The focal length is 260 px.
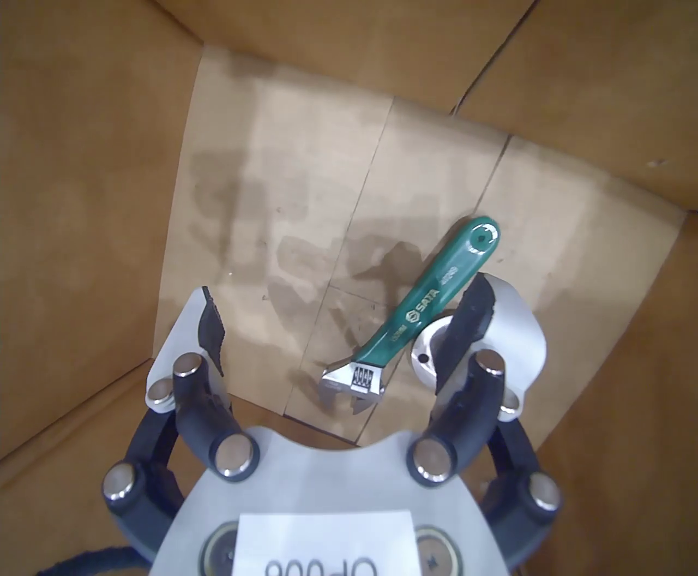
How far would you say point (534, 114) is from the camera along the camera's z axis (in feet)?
0.322

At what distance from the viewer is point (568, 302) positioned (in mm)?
141

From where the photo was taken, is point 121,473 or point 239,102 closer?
point 121,473

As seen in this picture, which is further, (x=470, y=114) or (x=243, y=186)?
(x=243, y=186)

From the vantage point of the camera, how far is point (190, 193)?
0.530ft

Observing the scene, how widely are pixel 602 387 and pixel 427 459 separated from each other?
0.154 metres

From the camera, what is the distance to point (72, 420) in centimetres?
14.4

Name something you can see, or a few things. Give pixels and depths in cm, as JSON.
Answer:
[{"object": "small round metal disc", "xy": [425, 354], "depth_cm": 15.7}, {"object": "adjustable wrench", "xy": [414, 316], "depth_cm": 15.0}]

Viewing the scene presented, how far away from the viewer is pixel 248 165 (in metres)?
0.151

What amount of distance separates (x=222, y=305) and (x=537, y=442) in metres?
0.232

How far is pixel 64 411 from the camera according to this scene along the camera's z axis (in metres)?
0.144

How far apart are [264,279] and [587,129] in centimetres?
17.5

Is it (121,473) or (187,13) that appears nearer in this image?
(121,473)

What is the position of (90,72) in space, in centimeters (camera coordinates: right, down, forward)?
(-10.8, -9.0, 10.1)

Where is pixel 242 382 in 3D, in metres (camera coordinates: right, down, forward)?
(-0.073, 0.076, 0.193)

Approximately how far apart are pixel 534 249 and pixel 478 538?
13.7 centimetres

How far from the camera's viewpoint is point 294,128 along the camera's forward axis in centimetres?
14.2

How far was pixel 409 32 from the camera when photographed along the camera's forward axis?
78 mm
